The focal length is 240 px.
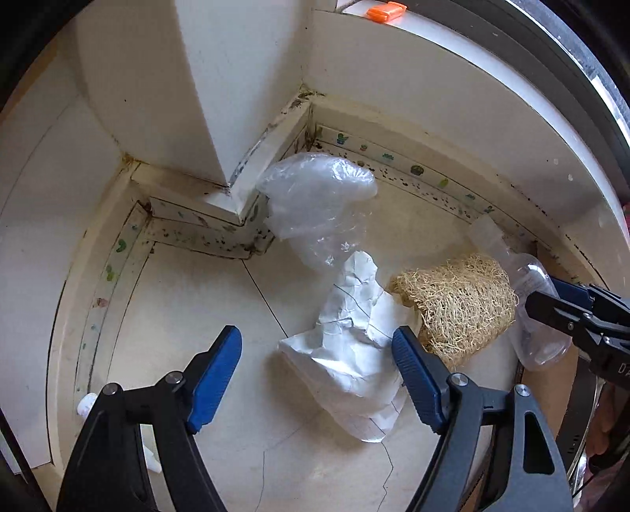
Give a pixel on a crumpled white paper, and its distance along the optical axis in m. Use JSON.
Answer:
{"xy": [347, 354], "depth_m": 0.104}

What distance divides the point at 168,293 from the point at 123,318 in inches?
1.74

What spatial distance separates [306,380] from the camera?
11.5 cm

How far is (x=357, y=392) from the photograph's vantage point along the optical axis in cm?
9.8

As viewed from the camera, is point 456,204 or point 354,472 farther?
point 456,204

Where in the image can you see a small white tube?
(86, 405)

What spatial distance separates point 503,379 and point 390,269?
14.6 cm

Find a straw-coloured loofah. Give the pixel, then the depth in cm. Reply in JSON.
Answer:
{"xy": [456, 299], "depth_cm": 11.6}

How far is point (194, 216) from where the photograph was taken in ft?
0.44

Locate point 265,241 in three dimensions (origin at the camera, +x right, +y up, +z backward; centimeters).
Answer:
(-3.1, 1.6, -15.1)

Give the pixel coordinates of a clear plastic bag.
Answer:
(315, 201)

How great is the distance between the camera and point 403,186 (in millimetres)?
176

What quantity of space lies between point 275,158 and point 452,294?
12.6 centimetres

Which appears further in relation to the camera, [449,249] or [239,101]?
[449,249]

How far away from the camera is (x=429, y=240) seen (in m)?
0.17

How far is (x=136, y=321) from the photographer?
132 millimetres

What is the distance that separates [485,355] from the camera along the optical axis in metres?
0.15

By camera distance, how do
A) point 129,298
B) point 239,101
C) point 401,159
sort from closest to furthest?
point 239,101
point 129,298
point 401,159

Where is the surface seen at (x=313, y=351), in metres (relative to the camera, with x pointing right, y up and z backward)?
(0.000, -0.038, -0.105)

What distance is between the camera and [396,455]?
0.12 meters

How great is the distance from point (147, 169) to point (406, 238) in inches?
7.26
